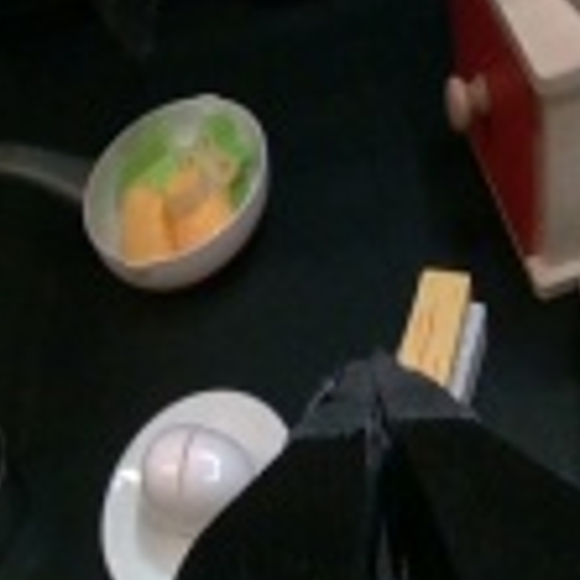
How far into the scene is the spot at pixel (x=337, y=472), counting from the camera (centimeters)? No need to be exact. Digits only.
10
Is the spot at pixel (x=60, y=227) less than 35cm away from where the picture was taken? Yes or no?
No.
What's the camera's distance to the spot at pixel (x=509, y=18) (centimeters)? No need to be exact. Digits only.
38
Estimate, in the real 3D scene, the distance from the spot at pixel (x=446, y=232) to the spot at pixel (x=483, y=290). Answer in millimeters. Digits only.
41
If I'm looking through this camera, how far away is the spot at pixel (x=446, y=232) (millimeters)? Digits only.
460
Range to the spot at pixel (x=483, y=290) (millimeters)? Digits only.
429
